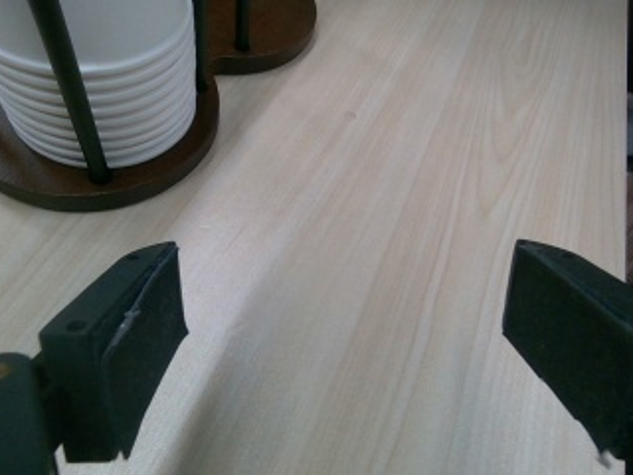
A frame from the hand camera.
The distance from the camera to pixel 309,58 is 23.9 centimetres.
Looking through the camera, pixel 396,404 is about 15.0 centimetres away.
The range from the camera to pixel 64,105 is 13.7 centimetres.
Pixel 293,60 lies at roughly 23.5 centimetres from the camera.
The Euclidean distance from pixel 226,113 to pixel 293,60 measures 5.8 centimetres.
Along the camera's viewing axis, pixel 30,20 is 11.3 centimetres out.
